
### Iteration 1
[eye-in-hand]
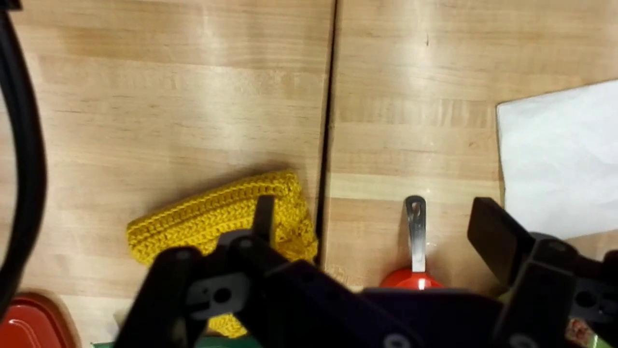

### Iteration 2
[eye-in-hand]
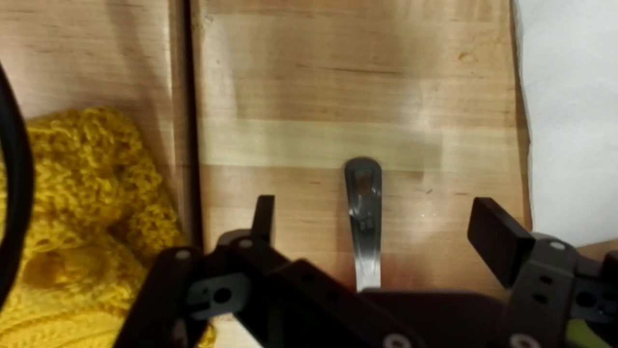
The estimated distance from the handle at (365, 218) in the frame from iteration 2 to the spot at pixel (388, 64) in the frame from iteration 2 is 3.3 in.
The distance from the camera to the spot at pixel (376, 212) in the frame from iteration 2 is 7.9 in.
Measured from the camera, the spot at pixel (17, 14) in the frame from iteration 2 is 6.9 in away.
